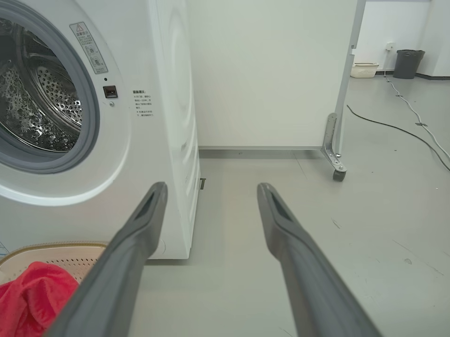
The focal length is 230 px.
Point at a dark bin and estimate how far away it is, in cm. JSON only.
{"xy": [408, 63], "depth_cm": 231.2}
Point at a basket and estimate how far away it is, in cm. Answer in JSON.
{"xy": [44, 255], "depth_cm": 52.4}
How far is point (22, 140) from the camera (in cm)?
54.6
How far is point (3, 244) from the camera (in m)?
0.605
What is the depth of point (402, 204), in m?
0.770
